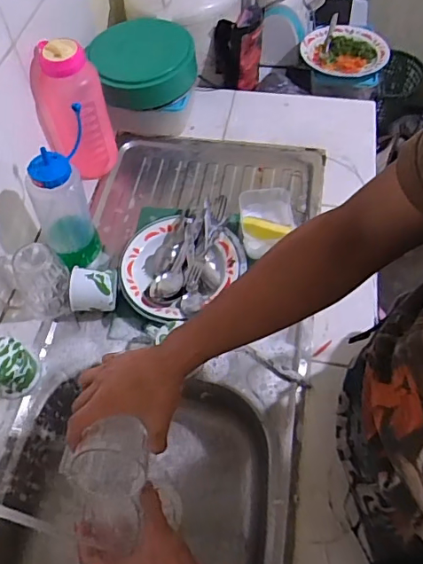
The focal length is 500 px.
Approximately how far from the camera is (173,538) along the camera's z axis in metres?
0.558

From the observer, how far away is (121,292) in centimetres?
83.2

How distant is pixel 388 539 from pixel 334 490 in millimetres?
134

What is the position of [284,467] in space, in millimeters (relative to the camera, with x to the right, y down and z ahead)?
(98, 253, 711)

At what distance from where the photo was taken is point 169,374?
537 mm

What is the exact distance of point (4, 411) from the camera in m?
0.741

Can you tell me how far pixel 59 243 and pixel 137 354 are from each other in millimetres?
355

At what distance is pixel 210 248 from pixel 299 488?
1.257 ft

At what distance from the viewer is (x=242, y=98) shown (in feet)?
3.558

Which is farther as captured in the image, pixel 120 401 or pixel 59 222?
pixel 59 222

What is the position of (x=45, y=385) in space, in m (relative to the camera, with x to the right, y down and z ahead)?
(-0.254, 0.157, 0.758)

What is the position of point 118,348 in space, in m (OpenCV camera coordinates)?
(-0.150, 0.105, 0.795)

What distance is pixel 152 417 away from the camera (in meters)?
0.550

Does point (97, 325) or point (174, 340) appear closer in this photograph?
point (174, 340)

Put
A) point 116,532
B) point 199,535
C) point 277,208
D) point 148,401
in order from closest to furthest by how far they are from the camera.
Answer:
1. point 148,401
2. point 116,532
3. point 199,535
4. point 277,208

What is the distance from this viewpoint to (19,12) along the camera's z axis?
1.232 m

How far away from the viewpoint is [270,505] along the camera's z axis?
696mm

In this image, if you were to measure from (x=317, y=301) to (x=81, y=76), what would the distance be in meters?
0.553

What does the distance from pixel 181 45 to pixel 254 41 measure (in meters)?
0.229

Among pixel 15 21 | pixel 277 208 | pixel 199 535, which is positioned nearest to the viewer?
pixel 199 535

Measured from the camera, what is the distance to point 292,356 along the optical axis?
791 mm

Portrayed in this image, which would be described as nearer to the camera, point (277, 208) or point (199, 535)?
point (199, 535)

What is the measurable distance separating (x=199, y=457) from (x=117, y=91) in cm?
66.4
